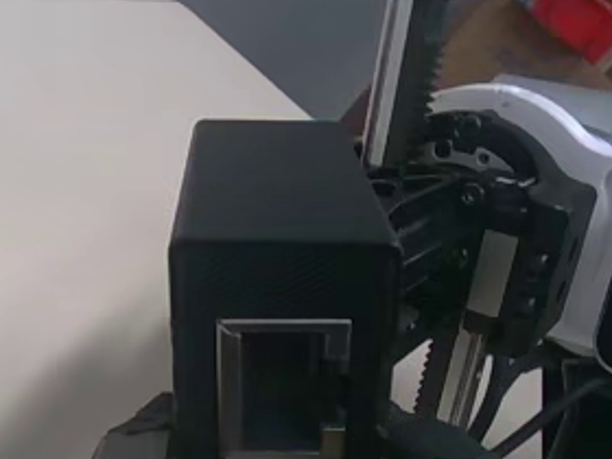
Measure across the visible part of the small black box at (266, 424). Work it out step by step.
True size ~ 1.9 cm
Edges: (175, 424), (381, 424)
Size in pixels = 381 - 175 = 206 px
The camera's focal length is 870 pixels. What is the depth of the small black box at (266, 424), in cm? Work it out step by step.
Depth = focal length * true size / size in pixels = 870 * 1.9 / 206 = 8.0 cm
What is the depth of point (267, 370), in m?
0.081
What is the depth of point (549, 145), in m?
0.177
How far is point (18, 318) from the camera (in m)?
0.270
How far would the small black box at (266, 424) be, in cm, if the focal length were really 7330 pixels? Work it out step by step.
Depth = focal length * true size / size in pixels = 7330 * 1.9 / 206 = 67.6 cm
